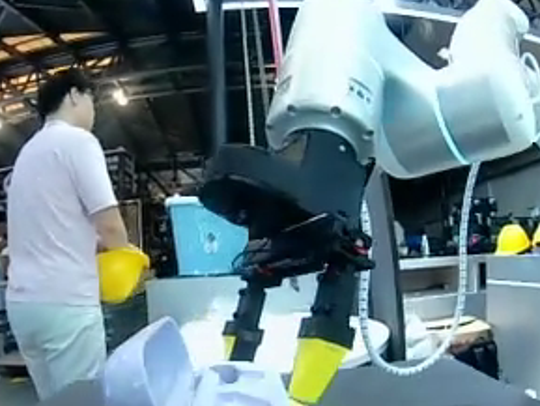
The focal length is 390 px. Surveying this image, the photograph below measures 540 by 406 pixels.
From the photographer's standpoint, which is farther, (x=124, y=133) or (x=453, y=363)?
(x=124, y=133)

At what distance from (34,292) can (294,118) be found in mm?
1089

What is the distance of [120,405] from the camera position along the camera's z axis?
75 mm

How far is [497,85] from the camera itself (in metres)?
0.287

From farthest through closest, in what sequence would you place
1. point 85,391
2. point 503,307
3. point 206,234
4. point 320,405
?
point 503,307 → point 206,234 → point 85,391 → point 320,405

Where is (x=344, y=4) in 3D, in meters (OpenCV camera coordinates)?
(0.076, -0.198, 0.352)

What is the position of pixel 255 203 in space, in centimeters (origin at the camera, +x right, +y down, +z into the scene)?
(-1.0, 0.0, 26.1)

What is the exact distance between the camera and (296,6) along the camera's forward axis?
3.220 m

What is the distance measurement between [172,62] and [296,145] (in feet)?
17.628

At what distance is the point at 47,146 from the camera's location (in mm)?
1124

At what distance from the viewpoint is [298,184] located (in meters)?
0.260

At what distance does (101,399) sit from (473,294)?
2.483 m

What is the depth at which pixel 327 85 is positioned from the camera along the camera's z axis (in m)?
0.298

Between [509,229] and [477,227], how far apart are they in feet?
10.716

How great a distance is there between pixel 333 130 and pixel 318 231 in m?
0.093

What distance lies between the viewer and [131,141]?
587.0 cm

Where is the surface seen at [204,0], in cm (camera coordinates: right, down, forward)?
(-52.4, -177.5, 307.9)

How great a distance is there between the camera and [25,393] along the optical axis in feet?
7.017

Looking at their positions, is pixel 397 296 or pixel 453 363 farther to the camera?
pixel 397 296

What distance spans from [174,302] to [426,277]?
6.779 feet

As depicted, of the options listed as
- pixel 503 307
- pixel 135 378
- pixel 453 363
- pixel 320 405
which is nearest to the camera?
pixel 135 378

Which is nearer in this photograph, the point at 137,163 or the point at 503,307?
the point at 503,307

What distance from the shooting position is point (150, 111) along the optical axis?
5886 millimetres
